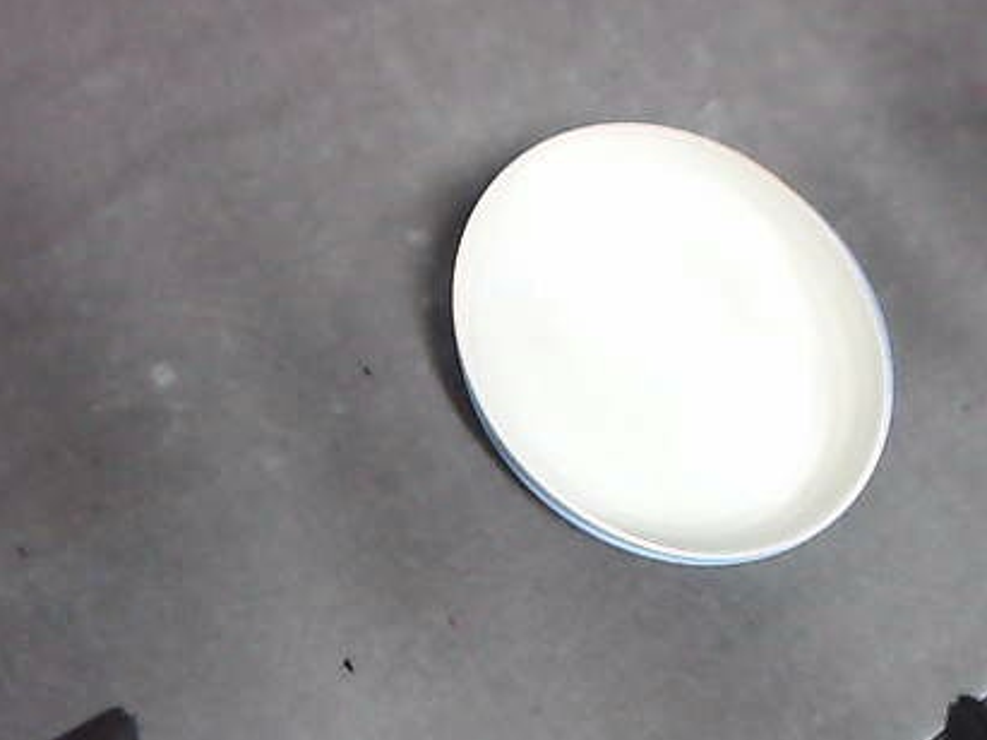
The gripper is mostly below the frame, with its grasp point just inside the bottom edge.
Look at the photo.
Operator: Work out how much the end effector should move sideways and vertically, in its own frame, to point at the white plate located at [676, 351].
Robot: 5.6 centimeters to the right / 4.8 centimeters down
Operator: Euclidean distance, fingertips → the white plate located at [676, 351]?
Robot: 37.4 centimeters
